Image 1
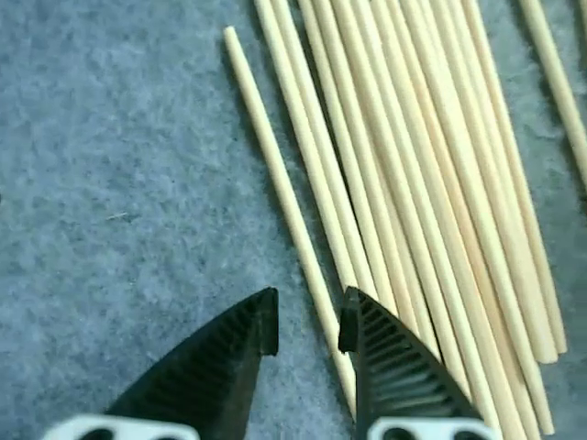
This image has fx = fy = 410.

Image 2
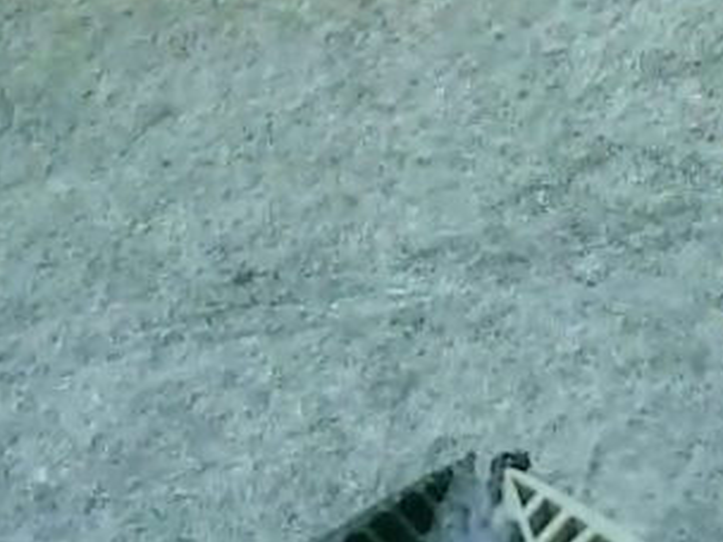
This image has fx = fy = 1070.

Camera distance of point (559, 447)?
~19 cm
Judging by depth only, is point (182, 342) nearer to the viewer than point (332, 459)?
No
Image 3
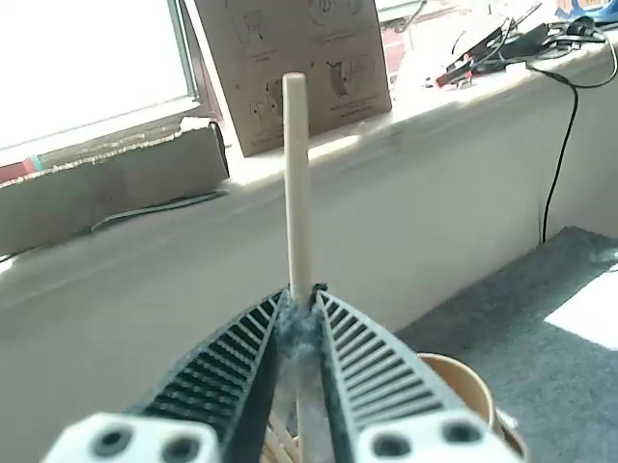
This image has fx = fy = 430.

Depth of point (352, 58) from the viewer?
~46 cm
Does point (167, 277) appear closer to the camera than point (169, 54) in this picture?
Yes
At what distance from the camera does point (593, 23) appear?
~58 cm
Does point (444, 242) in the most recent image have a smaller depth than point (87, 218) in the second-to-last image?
No
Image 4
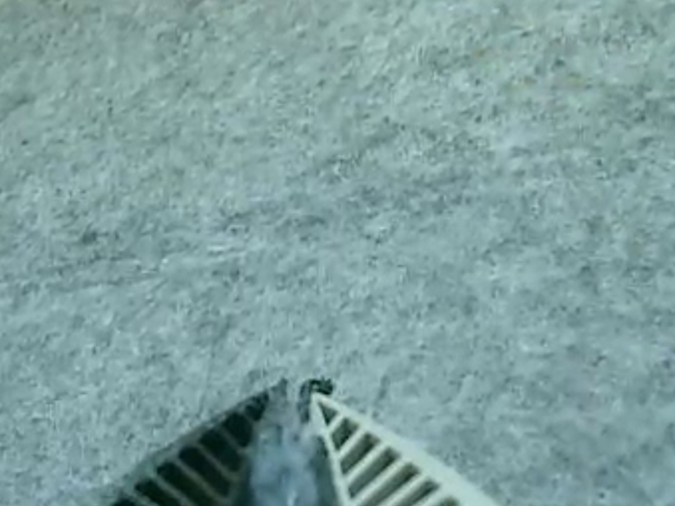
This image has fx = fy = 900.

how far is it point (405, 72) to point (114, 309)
~9 cm
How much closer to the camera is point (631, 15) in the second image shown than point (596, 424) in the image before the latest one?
15 cm
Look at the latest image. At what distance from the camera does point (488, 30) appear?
~22 cm
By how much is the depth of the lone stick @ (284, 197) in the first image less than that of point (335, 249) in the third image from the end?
9 cm
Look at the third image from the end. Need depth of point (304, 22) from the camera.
~28 cm
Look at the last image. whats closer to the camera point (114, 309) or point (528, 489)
Point (528, 489)
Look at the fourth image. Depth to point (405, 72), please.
~22 cm
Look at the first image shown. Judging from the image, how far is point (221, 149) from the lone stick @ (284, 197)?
~3 cm
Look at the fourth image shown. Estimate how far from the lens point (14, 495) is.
~21 cm
